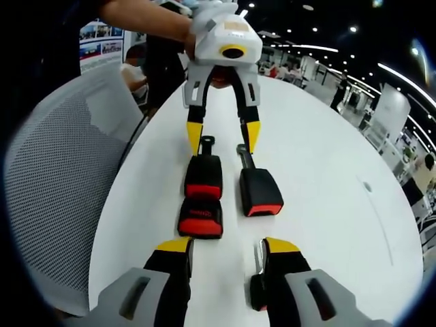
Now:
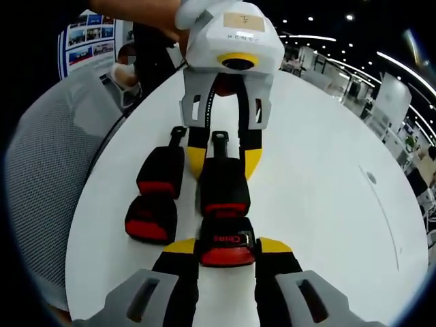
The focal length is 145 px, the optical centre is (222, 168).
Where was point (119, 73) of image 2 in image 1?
[127, 74]
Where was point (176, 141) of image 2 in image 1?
[207, 149]
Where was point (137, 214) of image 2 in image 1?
[192, 214]
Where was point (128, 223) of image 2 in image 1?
[182, 221]
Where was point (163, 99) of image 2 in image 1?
[183, 105]
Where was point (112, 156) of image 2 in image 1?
[140, 158]
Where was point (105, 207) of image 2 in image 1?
[142, 208]
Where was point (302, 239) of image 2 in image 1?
[316, 232]
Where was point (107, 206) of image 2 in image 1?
[145, 207]
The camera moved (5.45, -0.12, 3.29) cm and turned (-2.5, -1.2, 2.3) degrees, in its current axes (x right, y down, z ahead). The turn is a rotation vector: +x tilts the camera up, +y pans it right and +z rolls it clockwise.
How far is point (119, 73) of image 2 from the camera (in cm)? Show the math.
In image 1: (127, 74)
Lens distortion: too large to triangulate
Depth by eye ≈ 107.8 cm
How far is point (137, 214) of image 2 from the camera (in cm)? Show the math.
In image 1: (192, 214)
Lens distortion: too large to triangulate
Depth by eye ≈ 11.5 cm
